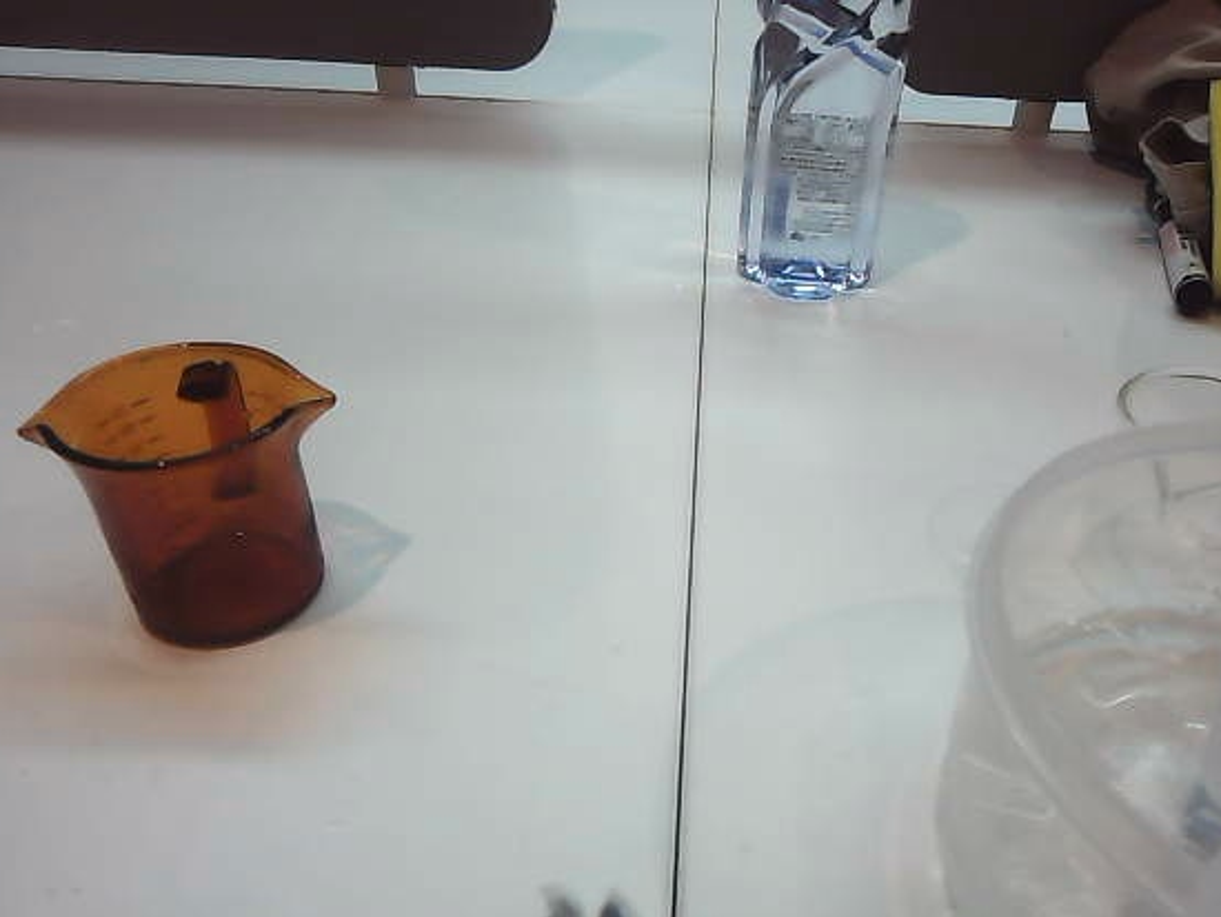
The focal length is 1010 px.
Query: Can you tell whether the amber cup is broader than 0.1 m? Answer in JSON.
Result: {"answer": false}
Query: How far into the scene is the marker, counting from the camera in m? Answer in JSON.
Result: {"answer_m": 0.449}
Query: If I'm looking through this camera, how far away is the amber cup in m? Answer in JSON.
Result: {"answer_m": 0.271}
